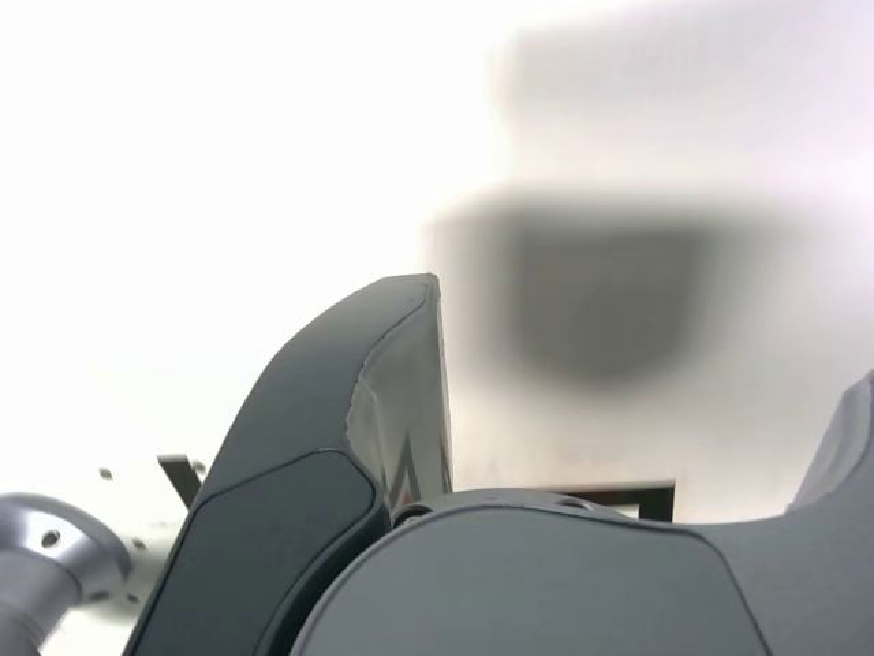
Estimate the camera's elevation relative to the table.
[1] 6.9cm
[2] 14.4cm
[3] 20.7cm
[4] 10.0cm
3
